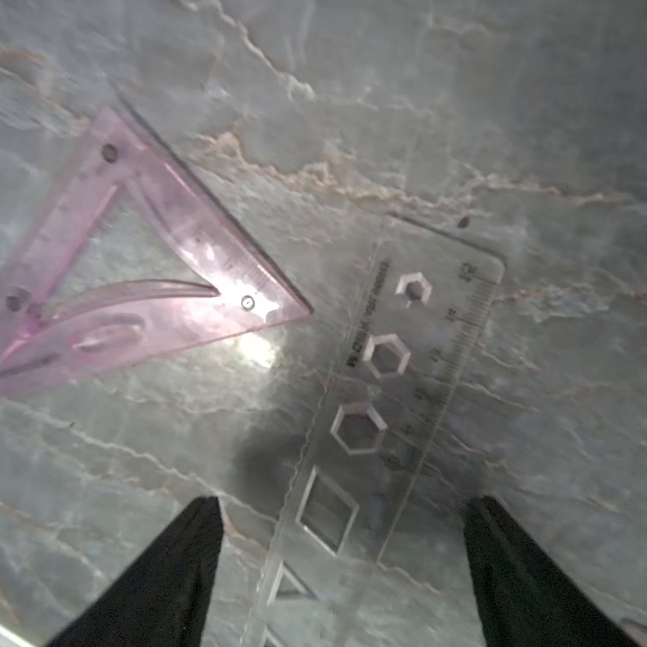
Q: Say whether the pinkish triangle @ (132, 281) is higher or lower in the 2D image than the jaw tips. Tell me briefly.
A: In the 2D image, the pinkish triangle @ (132, 281) appears higher than the jaw tips.
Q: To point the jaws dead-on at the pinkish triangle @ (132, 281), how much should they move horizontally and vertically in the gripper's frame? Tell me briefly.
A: Jog 5.7 cm left and 5.1 cm up.
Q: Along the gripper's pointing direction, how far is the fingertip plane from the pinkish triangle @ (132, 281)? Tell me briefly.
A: Something like 3.0 cm.
